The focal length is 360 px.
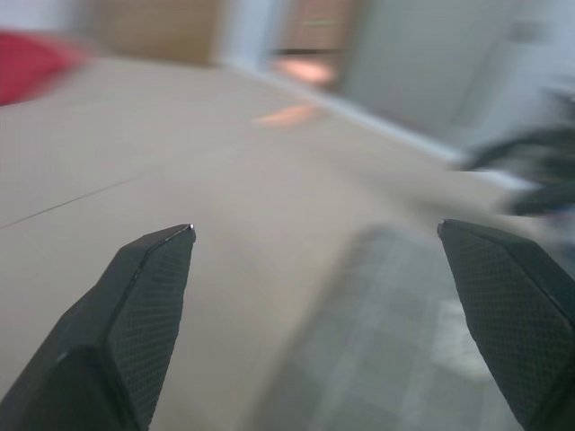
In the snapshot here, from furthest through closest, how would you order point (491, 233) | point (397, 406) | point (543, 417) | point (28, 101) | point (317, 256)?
point (28, 101), point (317, 256), point (397, 406), point (491, 233), point (543, 417)

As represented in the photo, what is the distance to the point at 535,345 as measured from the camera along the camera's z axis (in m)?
0.06

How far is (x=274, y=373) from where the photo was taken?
17.0 centimetres

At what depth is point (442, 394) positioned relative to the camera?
0.19 metres

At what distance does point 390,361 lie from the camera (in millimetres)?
196

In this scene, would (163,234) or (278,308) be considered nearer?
(163,234)

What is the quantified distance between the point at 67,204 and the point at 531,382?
0.27 metres

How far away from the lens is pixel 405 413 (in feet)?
0.56

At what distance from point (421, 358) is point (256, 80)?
719 millimetres

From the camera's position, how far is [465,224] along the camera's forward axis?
0.304 ft

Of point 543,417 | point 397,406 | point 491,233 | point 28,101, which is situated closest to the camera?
point 543,417

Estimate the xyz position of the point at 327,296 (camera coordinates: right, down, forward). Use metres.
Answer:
(0.026, 0.054, 0.227)

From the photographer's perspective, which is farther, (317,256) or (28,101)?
(28,101)

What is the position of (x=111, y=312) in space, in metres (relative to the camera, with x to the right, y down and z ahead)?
(-0.030, 0.017, 0.059)

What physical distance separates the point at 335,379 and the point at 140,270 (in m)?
0.14

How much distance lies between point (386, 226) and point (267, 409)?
0.21 meters

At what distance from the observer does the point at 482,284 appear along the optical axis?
0.08 m

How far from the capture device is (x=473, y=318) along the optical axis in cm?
8.4

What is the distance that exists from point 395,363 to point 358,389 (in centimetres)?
3.2

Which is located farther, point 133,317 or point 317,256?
point 317,256

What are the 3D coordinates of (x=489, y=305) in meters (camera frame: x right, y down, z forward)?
(0.045, 0.021, 0.077)

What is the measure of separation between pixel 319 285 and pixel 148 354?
174mm

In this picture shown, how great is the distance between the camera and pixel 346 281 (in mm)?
245
